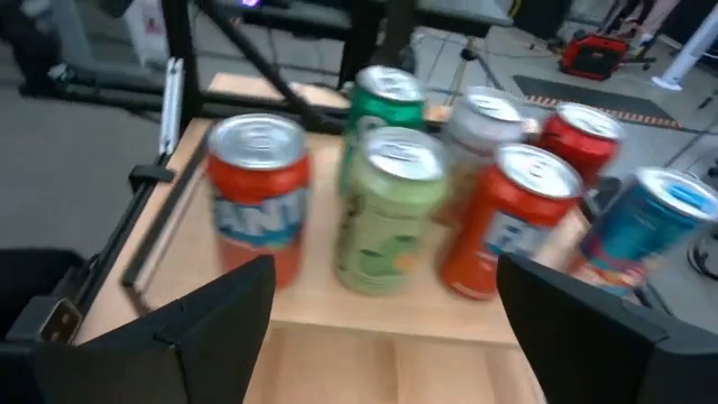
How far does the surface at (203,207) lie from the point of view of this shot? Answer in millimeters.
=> 318 millimeters.
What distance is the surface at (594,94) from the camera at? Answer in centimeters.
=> 315 centimeters.
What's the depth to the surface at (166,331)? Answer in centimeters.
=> 6 centimeters.
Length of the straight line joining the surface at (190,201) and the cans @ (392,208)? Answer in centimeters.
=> 19 centimeters.
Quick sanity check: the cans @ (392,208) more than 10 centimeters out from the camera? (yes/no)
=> Yes.
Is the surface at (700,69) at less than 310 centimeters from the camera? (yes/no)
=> No.
